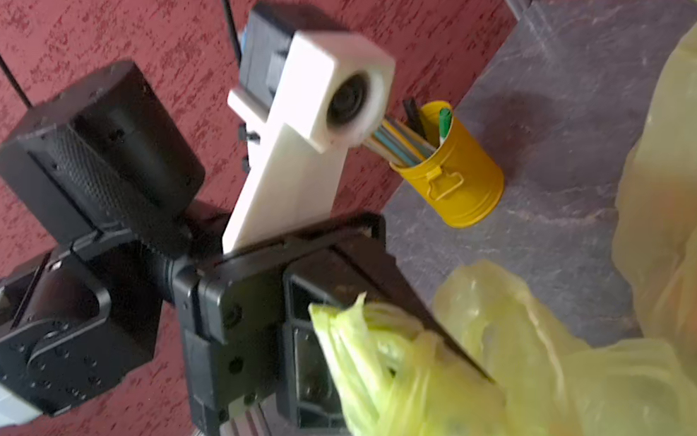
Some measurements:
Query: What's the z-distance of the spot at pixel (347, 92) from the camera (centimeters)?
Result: 15.8 centimeters
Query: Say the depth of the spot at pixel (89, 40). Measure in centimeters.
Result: 55.1 centimeters
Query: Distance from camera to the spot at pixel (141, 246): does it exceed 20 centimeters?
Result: yes
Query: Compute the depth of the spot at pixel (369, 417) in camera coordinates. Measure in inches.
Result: 5.8 inches
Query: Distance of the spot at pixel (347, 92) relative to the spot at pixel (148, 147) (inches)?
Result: 3.9 inches
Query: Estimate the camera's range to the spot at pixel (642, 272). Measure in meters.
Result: 0.335 meters
